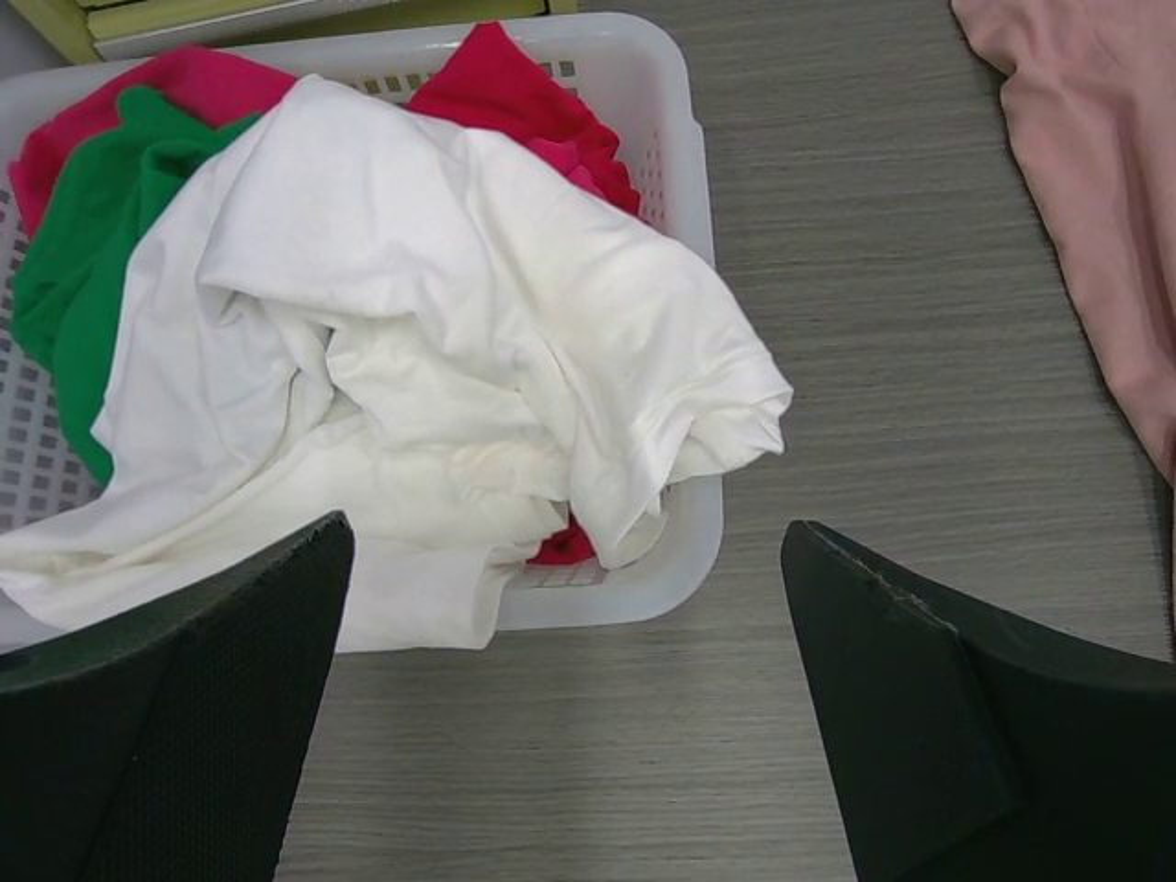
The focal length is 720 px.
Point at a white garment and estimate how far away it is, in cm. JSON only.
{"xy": [386, 322], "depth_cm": 24.9}
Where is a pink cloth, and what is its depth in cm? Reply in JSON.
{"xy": [217, 87], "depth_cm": 31.4}
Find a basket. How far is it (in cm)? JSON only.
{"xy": [614, 59], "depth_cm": 32.2}
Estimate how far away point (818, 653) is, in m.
0.131
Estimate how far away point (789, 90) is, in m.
0.424
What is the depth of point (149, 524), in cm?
26.6
